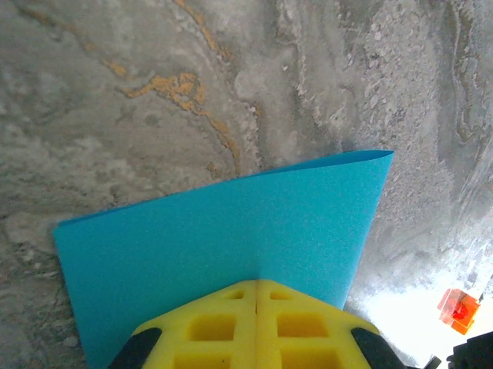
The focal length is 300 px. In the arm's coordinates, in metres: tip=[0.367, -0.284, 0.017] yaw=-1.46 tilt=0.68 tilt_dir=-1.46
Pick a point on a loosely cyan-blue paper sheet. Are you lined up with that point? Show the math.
Loosely cyan-blue paper sheet: at (290, 226)
Going straight down, the gripper lands at: (251, 295)
Offset right in the picture ≈ 0.011 m
Offset up in the picture ≈ 0.022 m
Picture right, in the arm's axes = (cos(yaw), sin(yaw)) = (cos(-1.46), sin(-1.46)) = (0.111, -0.994)
Picture up, in the arm's axes = (-sin(yaw), cos(yaw)) = (0.994, 0.111)
Move = offset right · picture right + offset up · picture up = 0.011 · (0.111, -0.994) + 0.022 · (0.994, 0.111) = (0.023, -0.008) m
Goal = tip + move = (0.367, -0.284) + (0.023, -0.008) = (0.390, -0.292) m
Distance to move = √(0.023² + (-0.008)²) = 0.024 m
Lined up (within 0.02 m)? 0.024 ≥ 0.02, so no
